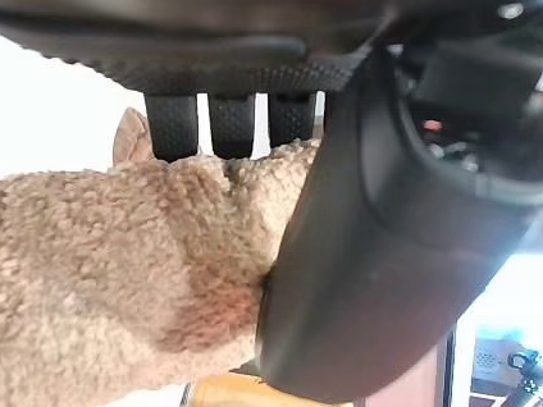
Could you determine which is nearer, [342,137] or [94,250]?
[342,137]

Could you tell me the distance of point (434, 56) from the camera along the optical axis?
5.5cm

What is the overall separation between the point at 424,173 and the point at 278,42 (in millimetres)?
30

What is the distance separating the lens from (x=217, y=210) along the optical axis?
0.352 feet

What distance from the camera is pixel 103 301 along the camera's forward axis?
0.106 m

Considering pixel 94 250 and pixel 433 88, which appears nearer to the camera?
pixel 433 88

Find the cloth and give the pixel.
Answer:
(37, 321)

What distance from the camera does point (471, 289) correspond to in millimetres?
66

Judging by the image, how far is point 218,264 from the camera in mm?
106

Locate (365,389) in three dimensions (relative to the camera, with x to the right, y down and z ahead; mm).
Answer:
(21, 42, 91)

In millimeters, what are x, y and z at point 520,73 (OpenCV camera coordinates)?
(33, -17, 54)

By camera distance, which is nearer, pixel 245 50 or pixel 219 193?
pixel 245 50

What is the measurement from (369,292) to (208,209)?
0.053 m

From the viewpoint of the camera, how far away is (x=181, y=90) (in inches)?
3.41

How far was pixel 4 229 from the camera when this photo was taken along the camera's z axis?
0.109m

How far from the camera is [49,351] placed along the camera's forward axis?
0.334 ft

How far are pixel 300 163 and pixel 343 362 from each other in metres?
0.051

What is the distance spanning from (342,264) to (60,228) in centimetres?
8.3
